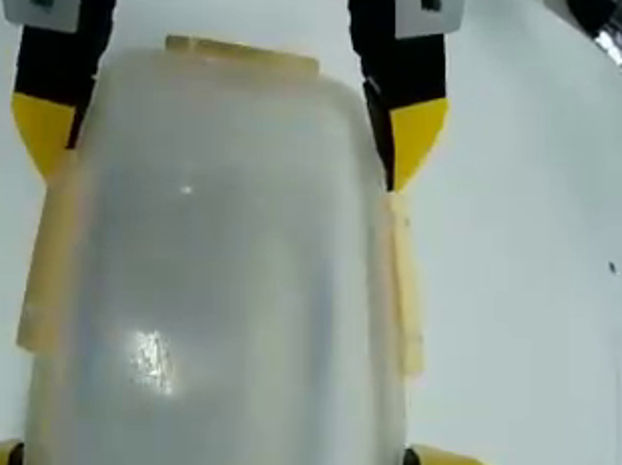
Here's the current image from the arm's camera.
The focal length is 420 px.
In this image, the depth of the surface at (372, 339) is roughly 16.5 cm.
The surface at (291, 35) appears at a camera distance of 28.5 cm.
The direct distance between the surface at (255, 409) and the surface at (372, 339) works out to 5.3 cm.
